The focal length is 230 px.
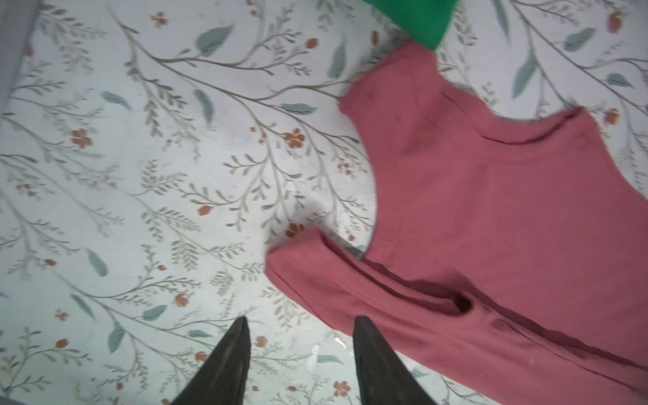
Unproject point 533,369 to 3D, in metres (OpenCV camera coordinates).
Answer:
(0.254, 0.174, 0.251)

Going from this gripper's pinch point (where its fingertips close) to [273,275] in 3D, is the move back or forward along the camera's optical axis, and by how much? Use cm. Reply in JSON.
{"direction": "forward", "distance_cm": 10.7}

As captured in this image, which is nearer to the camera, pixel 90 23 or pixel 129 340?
pixel 90 23

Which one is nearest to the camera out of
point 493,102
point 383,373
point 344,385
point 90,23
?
point 383,373

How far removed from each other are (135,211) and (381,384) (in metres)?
0.204

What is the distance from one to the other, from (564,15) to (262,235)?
30.6 centimetres

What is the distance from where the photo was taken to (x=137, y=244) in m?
0.190

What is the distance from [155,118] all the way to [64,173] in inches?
3.21

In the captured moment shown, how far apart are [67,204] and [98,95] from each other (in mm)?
84

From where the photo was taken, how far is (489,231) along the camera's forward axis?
0.218m

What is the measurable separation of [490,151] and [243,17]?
0.760 feet

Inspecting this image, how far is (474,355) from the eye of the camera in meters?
0.242

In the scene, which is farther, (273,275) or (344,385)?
(344,385)

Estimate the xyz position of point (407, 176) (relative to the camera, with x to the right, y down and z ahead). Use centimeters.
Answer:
(9.1, -2.0, 20.1)

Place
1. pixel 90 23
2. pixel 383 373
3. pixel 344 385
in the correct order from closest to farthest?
pixel 383 373 → pixel 90 23 → pixel 344 385

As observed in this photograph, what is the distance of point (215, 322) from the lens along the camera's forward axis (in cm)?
20.9

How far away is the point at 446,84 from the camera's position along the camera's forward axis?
0.622 ft

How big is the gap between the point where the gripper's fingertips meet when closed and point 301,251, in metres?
0.096

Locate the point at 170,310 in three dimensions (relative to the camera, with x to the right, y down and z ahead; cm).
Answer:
(-12.0, 9.2, 20.3)

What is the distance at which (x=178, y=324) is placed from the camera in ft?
0.676

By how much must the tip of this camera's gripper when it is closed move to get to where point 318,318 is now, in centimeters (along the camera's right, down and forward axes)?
(1.4, 5.5, 12.4)

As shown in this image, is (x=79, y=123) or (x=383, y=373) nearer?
(x=383, y=373)

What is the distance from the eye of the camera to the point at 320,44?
176 mm

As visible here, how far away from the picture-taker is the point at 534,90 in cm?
19.8

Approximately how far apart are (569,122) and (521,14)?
0.328 ft

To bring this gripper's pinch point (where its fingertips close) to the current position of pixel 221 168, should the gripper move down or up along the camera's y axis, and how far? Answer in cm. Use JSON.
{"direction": "up", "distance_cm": 7.5}

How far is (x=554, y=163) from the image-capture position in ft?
0.693
